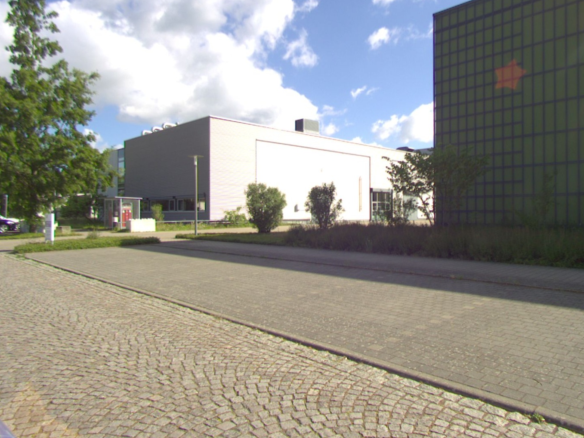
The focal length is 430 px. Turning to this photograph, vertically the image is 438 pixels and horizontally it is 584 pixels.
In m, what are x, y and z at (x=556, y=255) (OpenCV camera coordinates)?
(6.20, 0.84, 9.66)

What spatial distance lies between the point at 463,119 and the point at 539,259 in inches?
401

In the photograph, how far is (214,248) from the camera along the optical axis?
15544 millimetres

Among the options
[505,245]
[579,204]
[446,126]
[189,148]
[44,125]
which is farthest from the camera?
[189,148]

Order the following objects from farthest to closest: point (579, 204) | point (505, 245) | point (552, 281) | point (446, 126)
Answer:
point (446, 126) > point (579, 204) > point (505, 245) > point (552, 281)

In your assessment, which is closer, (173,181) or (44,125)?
(44,125)

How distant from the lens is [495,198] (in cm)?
1741

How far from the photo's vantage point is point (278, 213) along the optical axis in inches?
933

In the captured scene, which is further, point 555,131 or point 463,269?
point 555,131

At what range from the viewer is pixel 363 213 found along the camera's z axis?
155 feet

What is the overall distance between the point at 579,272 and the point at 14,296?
414 inches

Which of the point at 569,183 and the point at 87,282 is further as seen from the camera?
the point at 569,183

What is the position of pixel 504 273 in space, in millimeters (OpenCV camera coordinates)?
(4221, 1057, 8257)

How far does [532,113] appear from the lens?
53.5 feet

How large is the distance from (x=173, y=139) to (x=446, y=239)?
3163 cm

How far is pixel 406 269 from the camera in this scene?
918 cm

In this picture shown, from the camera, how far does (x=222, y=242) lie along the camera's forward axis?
61.1ft

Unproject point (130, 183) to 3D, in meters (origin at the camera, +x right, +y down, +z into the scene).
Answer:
(-16.72, -3.68, 46.00)

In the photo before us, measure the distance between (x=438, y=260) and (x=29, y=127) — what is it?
74.1 feet

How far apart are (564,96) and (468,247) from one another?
8.59 metres

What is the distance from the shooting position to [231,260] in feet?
39.7

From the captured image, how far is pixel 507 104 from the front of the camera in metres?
17.1

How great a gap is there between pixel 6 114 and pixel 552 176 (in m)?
25.0
